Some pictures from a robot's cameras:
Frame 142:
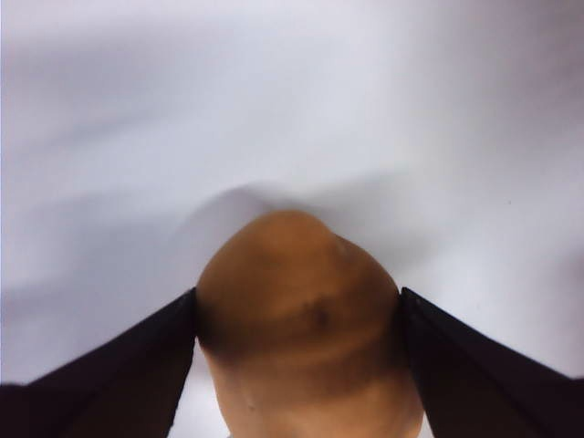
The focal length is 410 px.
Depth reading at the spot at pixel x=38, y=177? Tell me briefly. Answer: Approximately 156 millimetres.
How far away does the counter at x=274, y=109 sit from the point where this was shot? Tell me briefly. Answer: Its depth is about 171 millimetres.
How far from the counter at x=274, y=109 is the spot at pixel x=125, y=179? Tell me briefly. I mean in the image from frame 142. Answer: Roughly 65 millimetres in a straight line.
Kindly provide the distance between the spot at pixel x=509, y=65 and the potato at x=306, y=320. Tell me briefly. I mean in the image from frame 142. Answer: It's about 158 millimetres.
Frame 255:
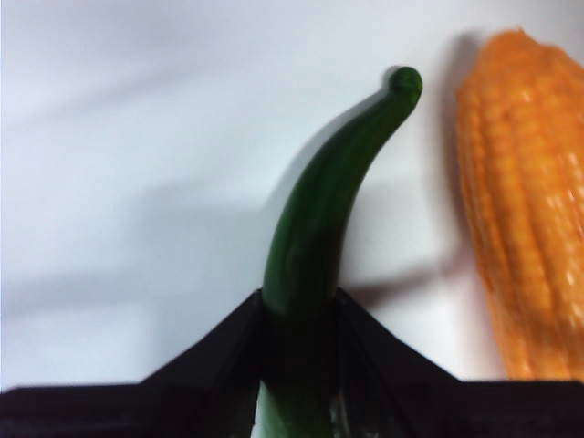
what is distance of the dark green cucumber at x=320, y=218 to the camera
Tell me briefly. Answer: Depth: 117 millimetres.
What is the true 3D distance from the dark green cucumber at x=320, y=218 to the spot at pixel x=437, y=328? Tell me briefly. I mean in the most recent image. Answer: Best guess: 68 millimetres.
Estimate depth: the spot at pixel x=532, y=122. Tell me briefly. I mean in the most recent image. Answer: I'd say 101 millimetres.
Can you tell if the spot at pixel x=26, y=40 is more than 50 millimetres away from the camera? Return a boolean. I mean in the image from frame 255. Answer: True
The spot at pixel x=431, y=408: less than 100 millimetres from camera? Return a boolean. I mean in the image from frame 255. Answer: True
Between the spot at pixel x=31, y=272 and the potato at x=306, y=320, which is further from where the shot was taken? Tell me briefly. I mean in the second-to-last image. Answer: It would be the spot at pixel x=31, y=272.
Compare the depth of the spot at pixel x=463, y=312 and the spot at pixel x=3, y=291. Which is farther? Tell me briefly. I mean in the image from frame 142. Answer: The spot at pixel x=463, y=312, it's more distant.
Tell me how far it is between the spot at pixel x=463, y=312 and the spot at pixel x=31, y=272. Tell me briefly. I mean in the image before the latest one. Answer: 177 millimetres
